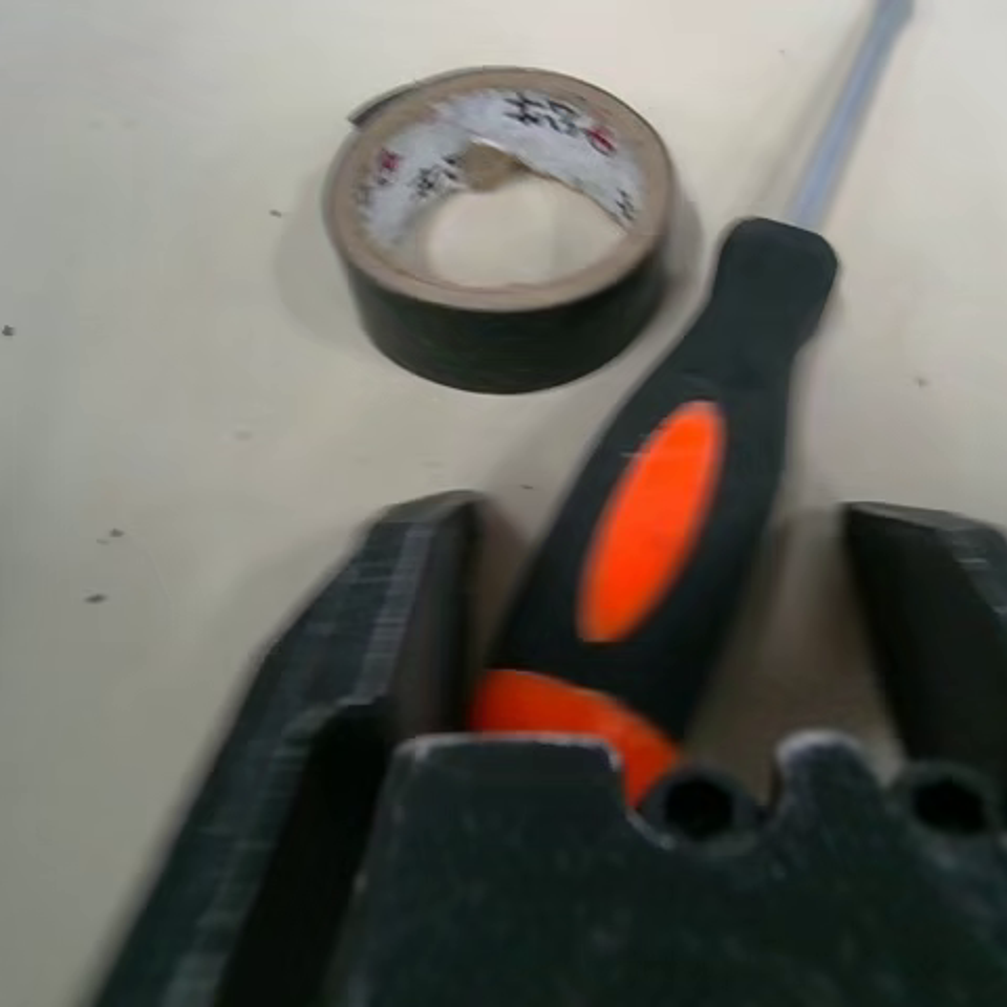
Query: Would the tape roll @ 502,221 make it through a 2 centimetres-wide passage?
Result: nope
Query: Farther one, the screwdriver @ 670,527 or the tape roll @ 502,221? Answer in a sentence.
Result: Seen from the camera, of the screwdriver @ 670,527 and the tape roll @ 502,221 the further one is the tape roll.
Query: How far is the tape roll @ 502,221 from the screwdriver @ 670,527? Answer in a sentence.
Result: As the crow flies, the tape roll @ 502,221 to the screwdriver @ 670,527 is 6.4 centimetres.
